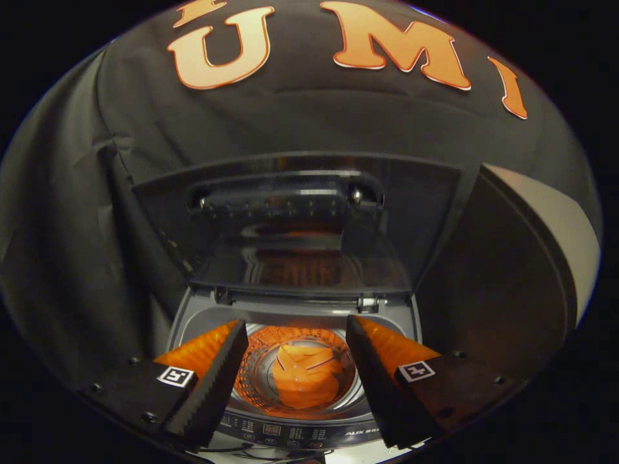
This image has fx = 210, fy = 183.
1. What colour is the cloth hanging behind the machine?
black
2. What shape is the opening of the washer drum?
round
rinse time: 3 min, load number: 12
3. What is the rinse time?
3 min
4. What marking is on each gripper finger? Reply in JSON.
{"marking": "black and white square tag"}
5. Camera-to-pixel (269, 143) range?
20.2 inches
